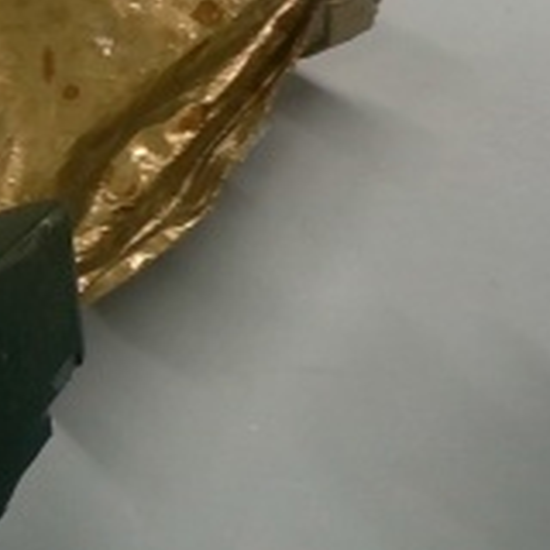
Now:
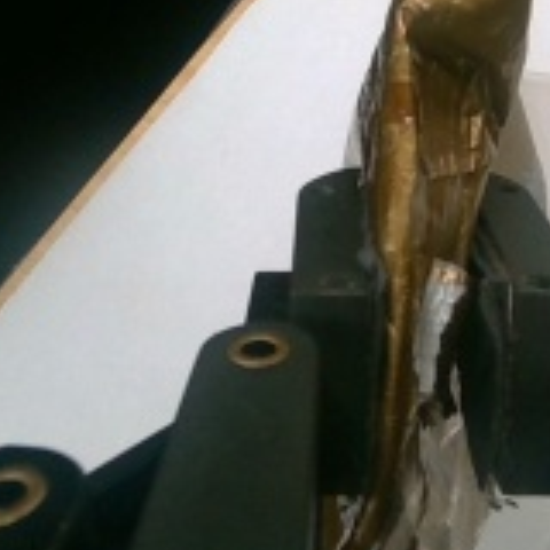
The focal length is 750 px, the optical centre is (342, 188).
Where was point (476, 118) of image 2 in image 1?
moved
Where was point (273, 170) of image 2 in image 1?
out of view
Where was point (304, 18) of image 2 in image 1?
out of view
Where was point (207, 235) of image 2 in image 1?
out of view
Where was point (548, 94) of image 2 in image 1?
out of view
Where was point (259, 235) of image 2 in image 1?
out of view
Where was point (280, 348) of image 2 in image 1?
on the gripper
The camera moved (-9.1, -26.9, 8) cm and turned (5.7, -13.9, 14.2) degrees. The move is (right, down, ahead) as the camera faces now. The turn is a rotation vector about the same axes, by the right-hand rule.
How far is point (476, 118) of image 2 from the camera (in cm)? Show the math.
Same point in image 1: it moved, so can't triangulate
Depth by eye ≈ 8.7 cm
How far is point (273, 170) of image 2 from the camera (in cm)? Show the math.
Same point in image 1: out of view, so can't triangulate
Depth by eye ≈ 39.0 cm
